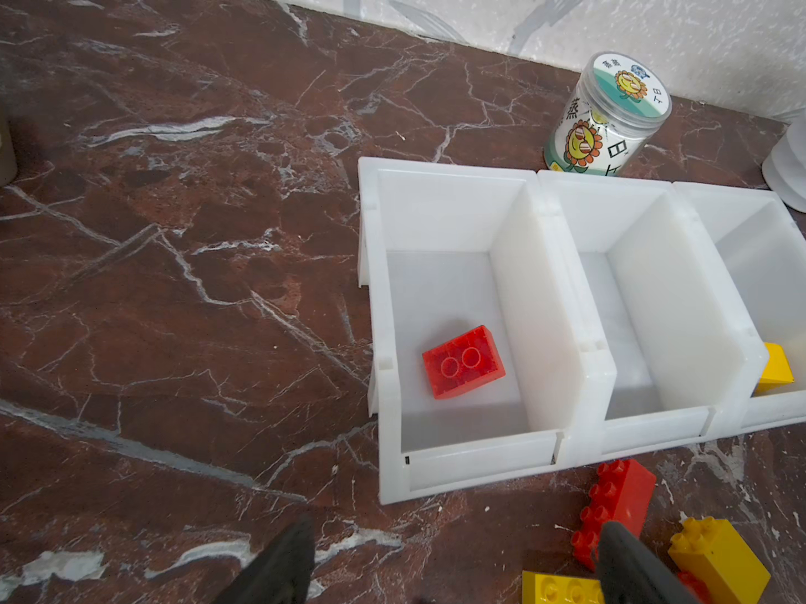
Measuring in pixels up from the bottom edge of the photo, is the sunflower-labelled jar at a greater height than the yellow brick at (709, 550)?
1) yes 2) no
1
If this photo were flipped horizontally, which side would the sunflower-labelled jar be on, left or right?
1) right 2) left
2
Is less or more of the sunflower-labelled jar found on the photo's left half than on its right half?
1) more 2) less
2
